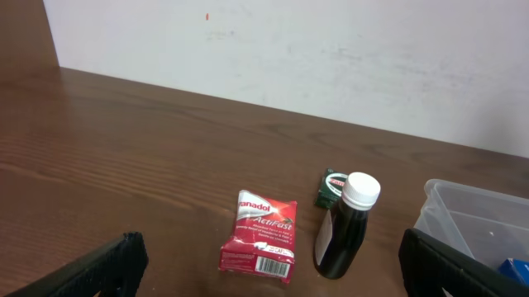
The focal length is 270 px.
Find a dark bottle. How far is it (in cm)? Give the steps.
Position in the image: (342, 230)
Edge pixels: (324, 217), (364, 233)
Apparent span = √((364 - 324)² + (233 - 217)²) = 43 px
True span ≈ 4.0 cm
Depth = focal length · true span / apparent span = 270 · 4.0 / 43 = 25.1 cm
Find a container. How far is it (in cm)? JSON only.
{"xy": [474, 218], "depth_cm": 28.6}
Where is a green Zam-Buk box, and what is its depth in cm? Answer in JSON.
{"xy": [333, 181], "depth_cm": 37.1}
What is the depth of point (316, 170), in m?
0.438
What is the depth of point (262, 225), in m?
0.271
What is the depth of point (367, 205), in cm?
22.9
